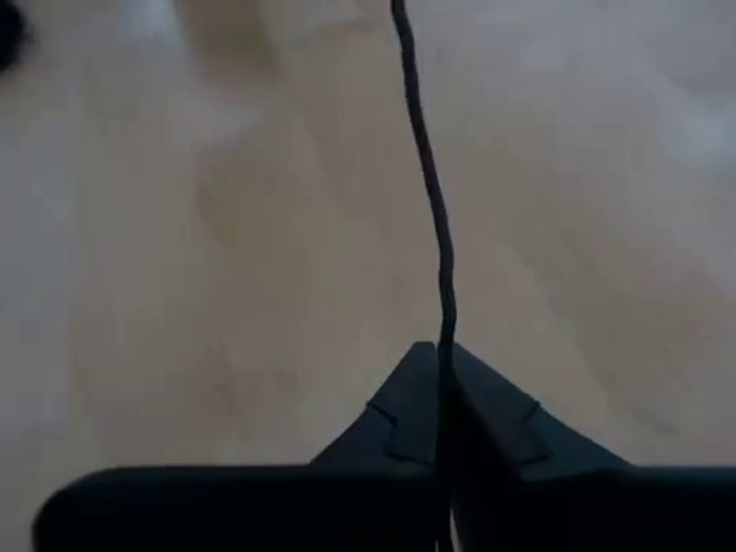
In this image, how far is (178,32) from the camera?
0.239 meters

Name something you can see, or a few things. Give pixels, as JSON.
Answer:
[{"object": "wire", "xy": [443, 341]}]

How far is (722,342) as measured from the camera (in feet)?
0.385

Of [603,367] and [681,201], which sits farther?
[681,201]

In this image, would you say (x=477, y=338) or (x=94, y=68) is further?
(x=94, y=68)

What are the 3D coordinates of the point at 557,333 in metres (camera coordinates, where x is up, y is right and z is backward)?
(-0.015, 0.049, -0.126)

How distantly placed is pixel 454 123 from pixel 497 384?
0.389 feet

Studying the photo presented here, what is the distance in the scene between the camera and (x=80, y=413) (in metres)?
0.135

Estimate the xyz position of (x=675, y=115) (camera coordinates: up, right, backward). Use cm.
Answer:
(5.4, 10.4, -16.2)

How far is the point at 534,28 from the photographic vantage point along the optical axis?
0.200 m

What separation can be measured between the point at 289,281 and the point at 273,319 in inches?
0.51

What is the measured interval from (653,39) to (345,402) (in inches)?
7.07

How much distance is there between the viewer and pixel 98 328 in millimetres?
150

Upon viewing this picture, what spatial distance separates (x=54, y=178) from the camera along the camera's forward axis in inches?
7.59

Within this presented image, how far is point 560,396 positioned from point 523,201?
0.204 feet

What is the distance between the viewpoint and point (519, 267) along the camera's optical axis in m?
0.139

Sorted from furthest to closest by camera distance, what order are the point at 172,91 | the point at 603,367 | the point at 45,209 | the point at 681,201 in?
the point at 172,91 > the point at 45,209 > the point at 681,201 > the point at 603,367

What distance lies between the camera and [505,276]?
138 mm
